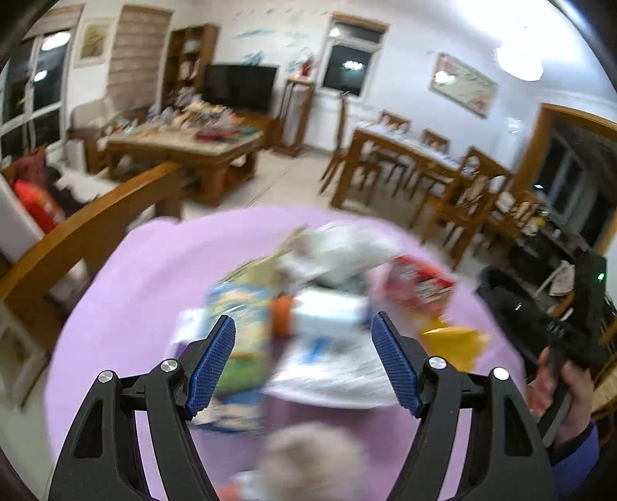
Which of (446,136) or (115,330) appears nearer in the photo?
(115,330)

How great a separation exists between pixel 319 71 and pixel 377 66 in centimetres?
92.7

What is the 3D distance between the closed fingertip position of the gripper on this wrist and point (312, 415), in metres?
0.123

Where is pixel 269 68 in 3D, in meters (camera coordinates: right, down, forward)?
(-0.508, -2.807, 2.660)

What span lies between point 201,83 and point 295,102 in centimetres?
167.3

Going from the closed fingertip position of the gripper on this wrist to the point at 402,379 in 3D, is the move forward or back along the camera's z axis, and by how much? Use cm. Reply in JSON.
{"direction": "back", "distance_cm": 5.5}

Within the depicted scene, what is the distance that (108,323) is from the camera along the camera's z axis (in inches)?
7.61

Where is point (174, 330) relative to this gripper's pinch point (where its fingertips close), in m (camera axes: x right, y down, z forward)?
(-0.137, 0.039, 0.091)

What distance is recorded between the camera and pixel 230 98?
300.8 centimetres

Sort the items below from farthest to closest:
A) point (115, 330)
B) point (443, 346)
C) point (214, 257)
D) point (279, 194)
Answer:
point (279, 194)
point (214, 257)
point (443, 346)
point (115, 330)

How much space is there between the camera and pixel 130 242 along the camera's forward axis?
0.966 feet

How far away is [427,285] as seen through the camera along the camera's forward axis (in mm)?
271

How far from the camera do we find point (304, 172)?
114.16 inches

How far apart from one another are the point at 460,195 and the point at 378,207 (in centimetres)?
102.4

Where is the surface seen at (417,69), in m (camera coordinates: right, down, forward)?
(1.720, -2.900, 2.484)

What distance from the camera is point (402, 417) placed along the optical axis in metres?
0.198

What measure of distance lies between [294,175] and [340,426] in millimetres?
2827

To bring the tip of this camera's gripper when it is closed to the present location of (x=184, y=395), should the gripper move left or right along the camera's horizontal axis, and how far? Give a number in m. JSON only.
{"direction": "left", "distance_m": 0.038}

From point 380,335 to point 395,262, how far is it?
0.210 m

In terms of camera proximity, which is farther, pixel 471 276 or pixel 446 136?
pixel 446 136

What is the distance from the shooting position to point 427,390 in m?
0.063

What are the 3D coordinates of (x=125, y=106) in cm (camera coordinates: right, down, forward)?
(-278.2, -240.0, 236.7)

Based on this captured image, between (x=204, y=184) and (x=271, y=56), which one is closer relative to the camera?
(x=204, y=184)

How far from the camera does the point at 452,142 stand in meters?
2.971

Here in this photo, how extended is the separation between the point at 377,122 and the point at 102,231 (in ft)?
12.163

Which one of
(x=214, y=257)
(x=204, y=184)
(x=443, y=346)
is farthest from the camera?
(x=204, y=184)

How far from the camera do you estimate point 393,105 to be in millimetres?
2975
